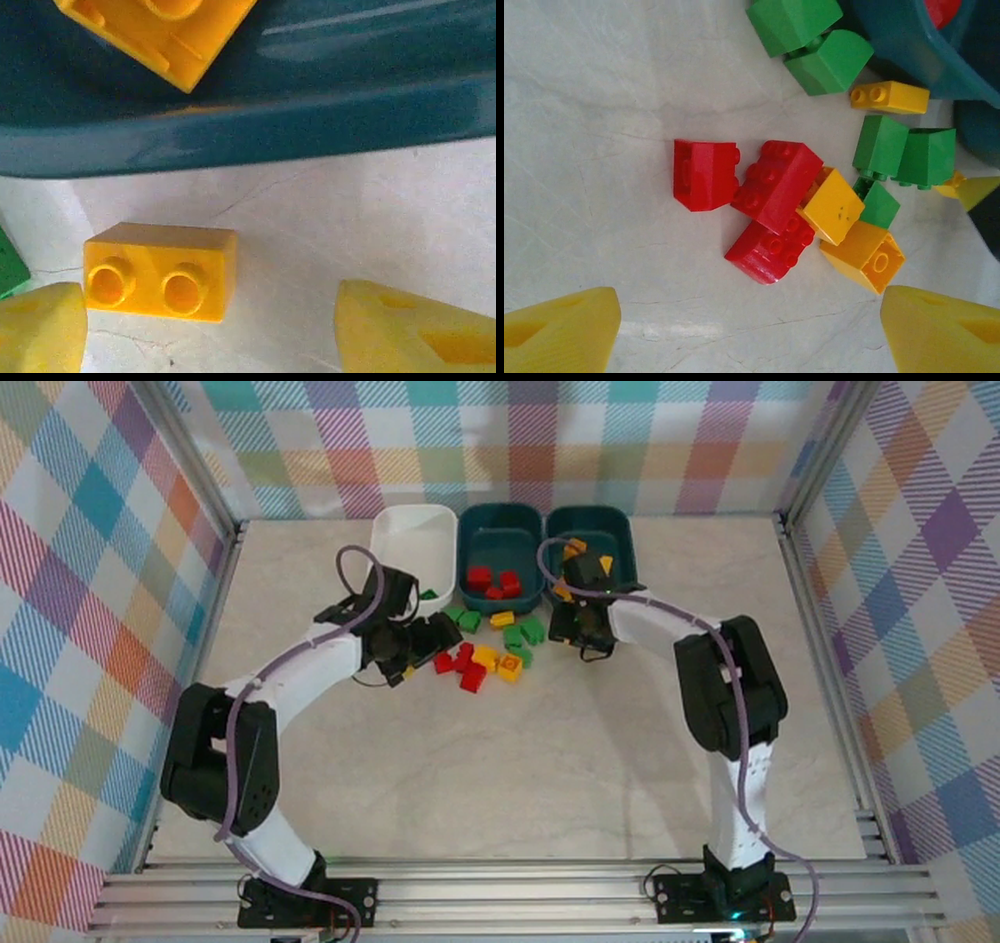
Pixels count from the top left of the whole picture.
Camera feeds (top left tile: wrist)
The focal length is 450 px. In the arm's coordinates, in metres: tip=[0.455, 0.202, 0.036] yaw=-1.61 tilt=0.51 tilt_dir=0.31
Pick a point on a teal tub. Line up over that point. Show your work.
Teal tub: at (299, 111)
Going straight down, the gripper lands at: (209, 303)
Error right in the picture ≈ 0.019 m
Error up in the picture ≈ 0.036 m
Picture right, in the arm's axes = (cos(yaw), sin(yaw)) = (cos(-1.61), sin(-1.61)) = (-0.039, -0.999)
Picture up, in the arm's axes = (-sin(yaw), cos(yaw)) = (0.999, -0.039)
Move = error right × picture right + error up × picture up = 0.019 × (-0.039, -0.999) + 0.036 × (0.999, -0.039) = (0.035, -0.020) m
New position = tip + move = (0.455, 0.202) + (0.035, -0.020) = (0.490, 0.182) m
Length of the move = √(0.035² + (-0.020)²) = 0.040 m
Lined up already (within 0.02 m)? 0.040 ≥ 0.02, so no
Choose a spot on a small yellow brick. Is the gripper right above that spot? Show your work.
Small yellow brick: at (161, 271)
Going straight down, the gripper lands at: (209, 303)
Error right in the picture ≈ -0.010 m
Error up in the picture ≈ 0.007 m
Picture right, in the arm's axes = (cos(yaw), sin(yaw)) = (cos(-1.61), sin(-1.61)) = (-0.039, -0.999)
Picture up, in the arm's axes = (-sin(yaw), cos(yaw)) = (0.999, -0.039)
Move = error right × picture right + error up × picture up = -0.010 × (-0.039, -0.999) + 0.007 × (0.999, -0.039) = (0.007, 0.010) m
New position = tip + move = (0.455, 0.202) + (0.007, 0.010) = (0.462, 0.212) m
Length of the move = √(0.007² + 0.010²) = 0.012 m
Lined up (within 0.02 m)? 0.012 < 0.02, so yes
